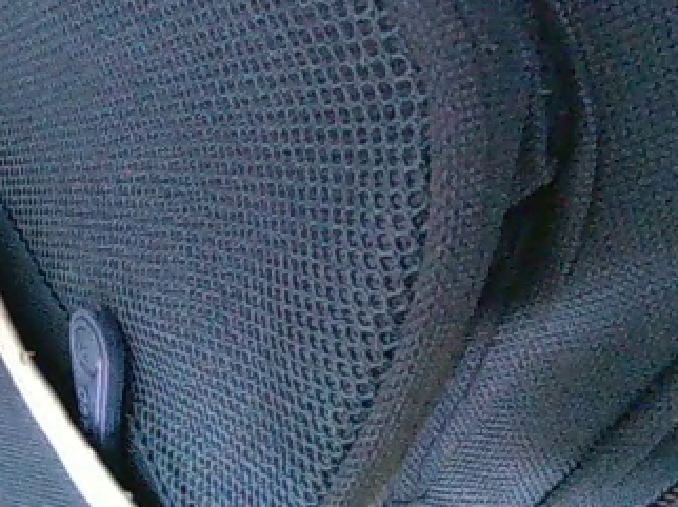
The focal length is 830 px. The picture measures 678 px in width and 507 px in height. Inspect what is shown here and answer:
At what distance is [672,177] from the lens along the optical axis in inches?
4.54

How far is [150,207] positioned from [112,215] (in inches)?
0.44

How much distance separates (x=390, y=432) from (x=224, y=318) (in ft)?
0.11

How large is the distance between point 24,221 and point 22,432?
0.05 metres

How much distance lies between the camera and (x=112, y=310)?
148mm

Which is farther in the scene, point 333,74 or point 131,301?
point 131,301

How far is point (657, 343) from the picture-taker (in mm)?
118

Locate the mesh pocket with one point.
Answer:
[260,192]

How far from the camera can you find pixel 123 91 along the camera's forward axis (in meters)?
0.14

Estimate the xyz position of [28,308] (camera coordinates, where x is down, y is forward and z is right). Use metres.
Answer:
(0.011, 0.166, -0.064)

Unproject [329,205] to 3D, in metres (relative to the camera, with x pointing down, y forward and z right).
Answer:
(-0.006, 0.112, -0.001)

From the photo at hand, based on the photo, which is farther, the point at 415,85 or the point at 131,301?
the point at 131,301

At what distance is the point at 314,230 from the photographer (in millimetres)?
114

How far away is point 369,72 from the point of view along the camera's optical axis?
104 millimetres

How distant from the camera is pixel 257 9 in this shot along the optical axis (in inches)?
4.45

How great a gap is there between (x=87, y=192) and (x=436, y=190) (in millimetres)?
73

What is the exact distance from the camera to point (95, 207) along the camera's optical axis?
0.15 metres
